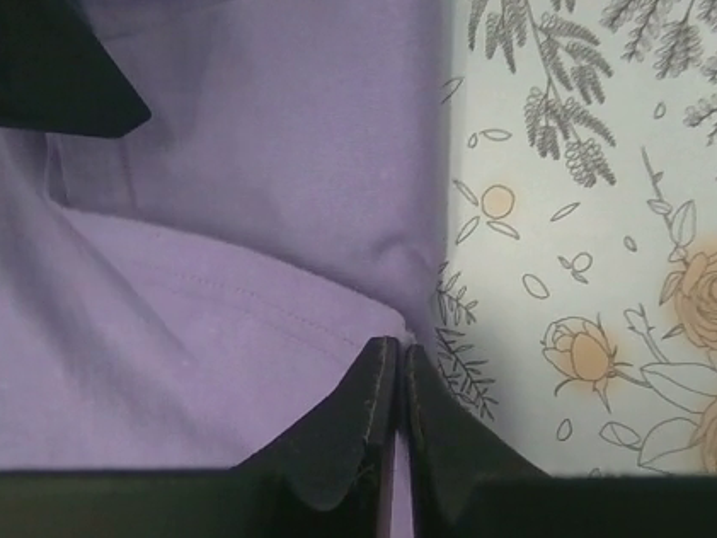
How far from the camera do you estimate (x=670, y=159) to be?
0.170 meters

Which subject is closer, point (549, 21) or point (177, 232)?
point (549, 21)

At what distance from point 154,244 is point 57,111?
0.048 meters

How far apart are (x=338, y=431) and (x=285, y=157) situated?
0.121 metres

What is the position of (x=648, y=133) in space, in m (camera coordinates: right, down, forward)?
(0.077, -0.036, 0.172)

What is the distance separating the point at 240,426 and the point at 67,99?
0.328ft

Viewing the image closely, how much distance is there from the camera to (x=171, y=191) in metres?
0.209

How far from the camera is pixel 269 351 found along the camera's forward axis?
19.5 cm

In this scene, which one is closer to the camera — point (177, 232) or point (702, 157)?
point (702, 157)

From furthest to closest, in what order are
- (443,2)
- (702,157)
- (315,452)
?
1. (443,2)
2. (702,157)
3. (315,452)

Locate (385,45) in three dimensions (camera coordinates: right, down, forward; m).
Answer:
(0.008, -0.063, 0.188)

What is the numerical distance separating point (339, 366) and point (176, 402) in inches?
2.10

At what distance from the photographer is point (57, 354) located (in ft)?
0.708

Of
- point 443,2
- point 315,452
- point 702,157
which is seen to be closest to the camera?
point 315,452

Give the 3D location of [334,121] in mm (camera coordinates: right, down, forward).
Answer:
(-7, -42, 193)

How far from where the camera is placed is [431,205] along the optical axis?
186 millimetres

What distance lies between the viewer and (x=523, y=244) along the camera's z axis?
181 millimetres

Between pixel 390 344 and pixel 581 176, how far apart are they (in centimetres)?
7.5

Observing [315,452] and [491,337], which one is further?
[491,337]

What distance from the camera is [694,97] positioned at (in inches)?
6.63

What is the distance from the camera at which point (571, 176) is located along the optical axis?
0.582 feet

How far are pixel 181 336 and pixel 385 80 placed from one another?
0.097 metres

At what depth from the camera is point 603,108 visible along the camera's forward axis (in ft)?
0.575
